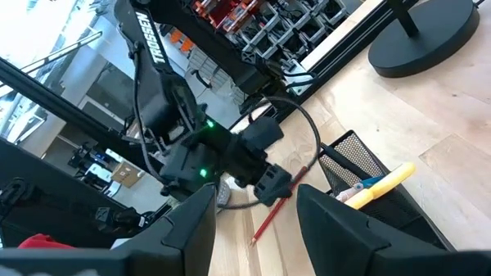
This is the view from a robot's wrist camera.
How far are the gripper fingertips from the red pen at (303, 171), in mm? About 396mm
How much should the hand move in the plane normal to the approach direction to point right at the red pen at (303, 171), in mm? 122mm right and 153mm down
